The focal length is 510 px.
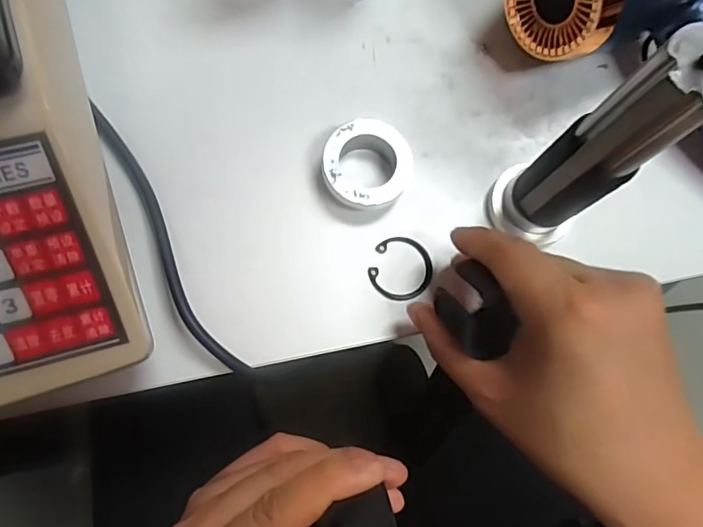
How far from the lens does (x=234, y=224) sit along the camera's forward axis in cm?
28.7

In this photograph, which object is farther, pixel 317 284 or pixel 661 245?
pixel 661 245

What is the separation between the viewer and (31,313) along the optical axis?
20.4 centimetres

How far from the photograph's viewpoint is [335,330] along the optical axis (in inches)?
11.03

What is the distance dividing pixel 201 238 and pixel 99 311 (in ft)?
0.26

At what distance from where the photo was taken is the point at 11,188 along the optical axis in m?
0.19

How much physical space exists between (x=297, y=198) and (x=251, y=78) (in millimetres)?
76

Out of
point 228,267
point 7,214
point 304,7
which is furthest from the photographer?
point 304,7

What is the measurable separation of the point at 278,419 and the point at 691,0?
73.0cm

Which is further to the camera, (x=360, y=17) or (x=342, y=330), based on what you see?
(x=360, y=17)

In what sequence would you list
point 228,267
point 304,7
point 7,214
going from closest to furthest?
point 7,214 < point 228,267 < point 304,7

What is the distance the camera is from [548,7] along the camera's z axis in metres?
0.29

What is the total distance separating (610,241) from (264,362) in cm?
25.7

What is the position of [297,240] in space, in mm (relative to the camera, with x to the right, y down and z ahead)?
(-31, -12, 292)

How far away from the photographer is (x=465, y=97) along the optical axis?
1.066ft

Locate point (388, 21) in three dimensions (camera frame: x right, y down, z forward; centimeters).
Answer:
(2.2, -14.4, 33.2)

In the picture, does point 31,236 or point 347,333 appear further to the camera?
point 347,333

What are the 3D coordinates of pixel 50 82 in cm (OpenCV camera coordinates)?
(-11.4, -6.6, 19.7)

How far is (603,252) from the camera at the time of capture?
1.219 ft

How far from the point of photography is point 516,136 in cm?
32.2

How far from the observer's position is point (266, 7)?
325 millimetres

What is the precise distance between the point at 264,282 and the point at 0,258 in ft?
0.41

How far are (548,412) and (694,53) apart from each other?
0.443 feet
